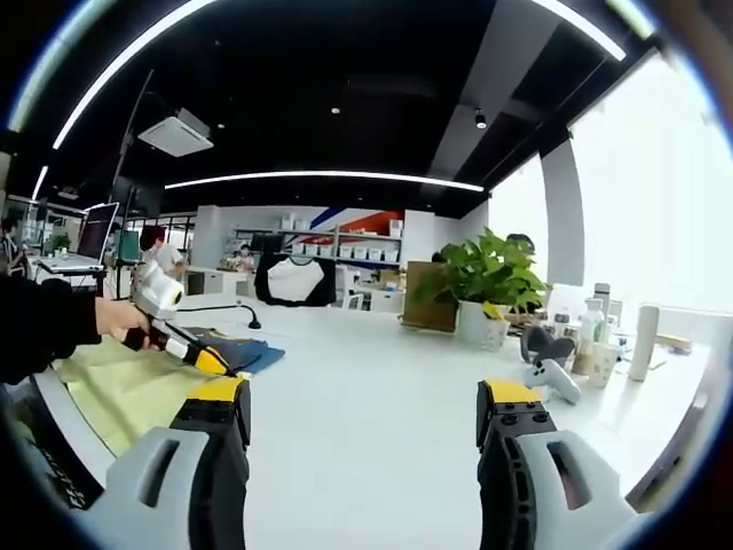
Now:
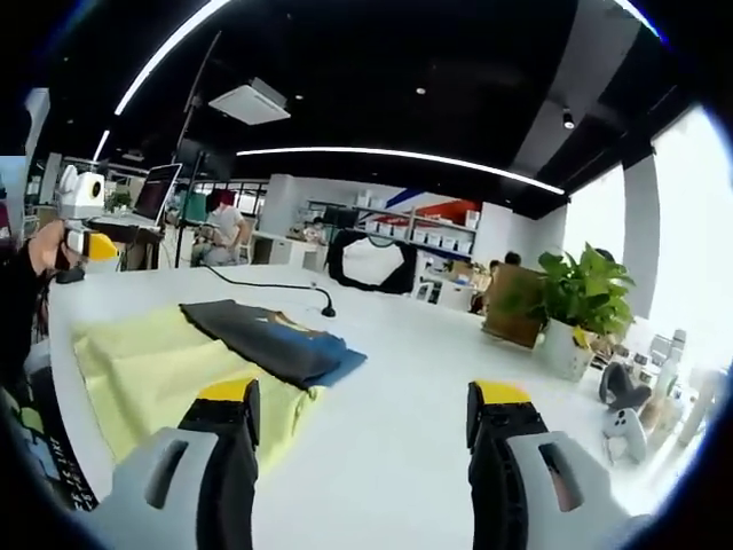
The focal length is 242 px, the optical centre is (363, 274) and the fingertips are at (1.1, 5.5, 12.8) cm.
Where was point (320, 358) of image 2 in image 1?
[245, 356]
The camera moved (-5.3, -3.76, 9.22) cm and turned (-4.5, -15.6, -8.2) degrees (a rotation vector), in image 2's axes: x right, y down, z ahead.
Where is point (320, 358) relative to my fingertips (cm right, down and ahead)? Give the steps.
Same point in image 1: (245, 356)
Lens distortion: too large to triangulate
Depth by eye ≈ 36.0 cm
Right of the camera ≈ -6.9 cm
Down from the camera ≈ 13.2 cm
From the fingertips = (right, down, depth) - fingertips = (-6.9, 13.2, 36.0) - (1.1, 5.5, 12.8) = (-8.0, 7.7, 23.2) cm
Between the fingers? no
